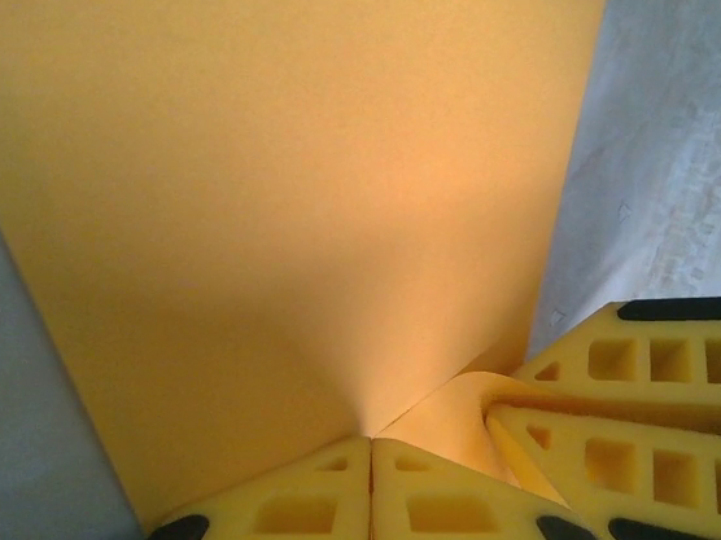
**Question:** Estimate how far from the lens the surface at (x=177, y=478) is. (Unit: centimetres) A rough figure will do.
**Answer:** 6 centimetres

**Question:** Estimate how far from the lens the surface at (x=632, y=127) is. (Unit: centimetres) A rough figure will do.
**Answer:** 16 centimetres

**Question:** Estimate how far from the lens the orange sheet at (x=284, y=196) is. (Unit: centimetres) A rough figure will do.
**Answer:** 6 centimetres

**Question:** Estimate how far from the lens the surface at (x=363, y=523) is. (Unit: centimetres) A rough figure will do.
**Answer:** 6 centimetres

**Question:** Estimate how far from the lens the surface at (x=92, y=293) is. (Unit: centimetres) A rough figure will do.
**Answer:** 5 centimetres

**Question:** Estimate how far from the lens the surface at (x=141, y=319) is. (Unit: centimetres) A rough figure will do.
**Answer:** 6 centimetres

